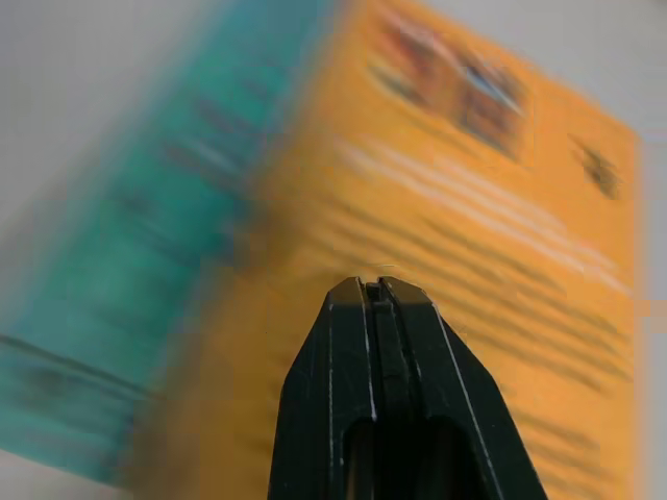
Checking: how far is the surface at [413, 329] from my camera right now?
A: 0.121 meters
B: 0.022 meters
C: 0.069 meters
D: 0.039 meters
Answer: C
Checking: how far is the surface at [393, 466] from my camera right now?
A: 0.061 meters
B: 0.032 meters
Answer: A
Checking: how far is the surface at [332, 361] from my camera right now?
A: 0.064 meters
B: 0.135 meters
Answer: A
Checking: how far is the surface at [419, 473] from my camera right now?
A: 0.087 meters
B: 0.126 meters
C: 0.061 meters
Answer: C
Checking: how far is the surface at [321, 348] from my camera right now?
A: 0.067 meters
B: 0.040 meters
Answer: A
